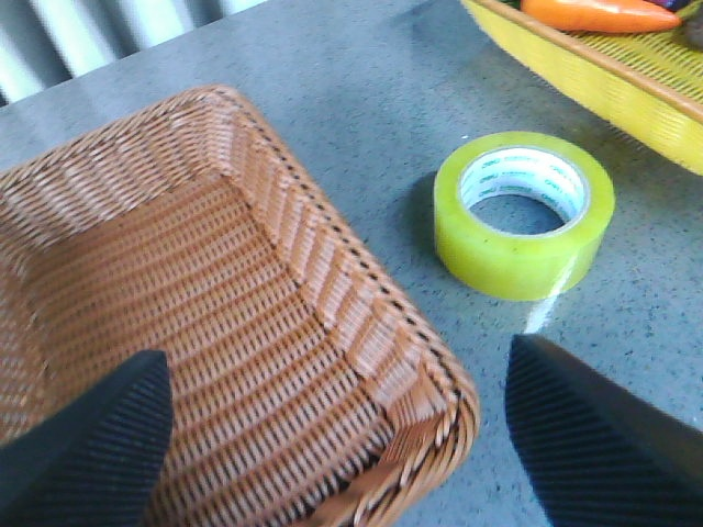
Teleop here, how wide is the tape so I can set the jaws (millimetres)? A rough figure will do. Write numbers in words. one hundred five millimetres
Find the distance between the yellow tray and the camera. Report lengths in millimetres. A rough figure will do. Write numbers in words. three hundred fifty-eight millimetres
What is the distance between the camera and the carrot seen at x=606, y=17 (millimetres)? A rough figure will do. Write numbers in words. four hundred seventy-nine millimetres
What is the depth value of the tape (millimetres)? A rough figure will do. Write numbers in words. three hundred seventy-nine millimetres
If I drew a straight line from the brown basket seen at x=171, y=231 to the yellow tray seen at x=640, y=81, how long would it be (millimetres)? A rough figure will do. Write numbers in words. three hundred forty-six millimetres
